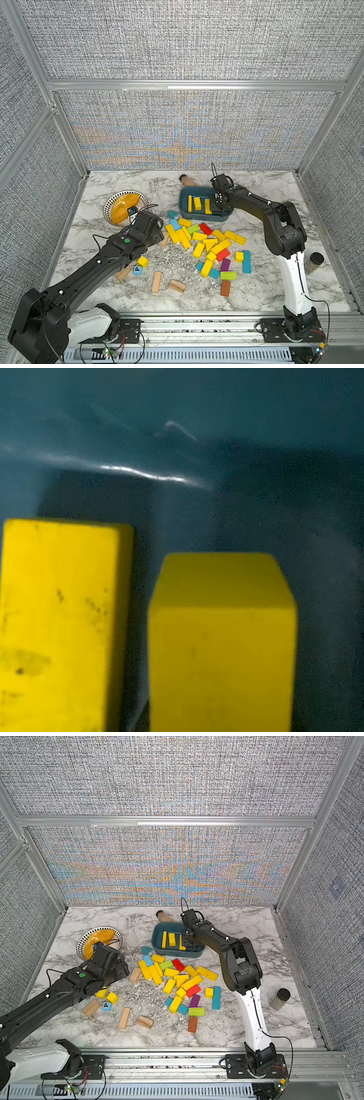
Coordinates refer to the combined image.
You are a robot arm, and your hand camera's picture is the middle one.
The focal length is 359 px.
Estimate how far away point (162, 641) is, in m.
0.062
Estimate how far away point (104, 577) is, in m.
0.085
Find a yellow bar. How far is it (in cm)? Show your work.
Pixel: (220, 684)
Edge pixels: (149, 695), (292, 695)
Size in the image = 292 - 149 = 143 px
Actual size ~ 2.6 cm
Depth = focal length * actual size / size in the image = 359 * 2.6 / 143 = 6.5 cm
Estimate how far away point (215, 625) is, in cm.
6.2
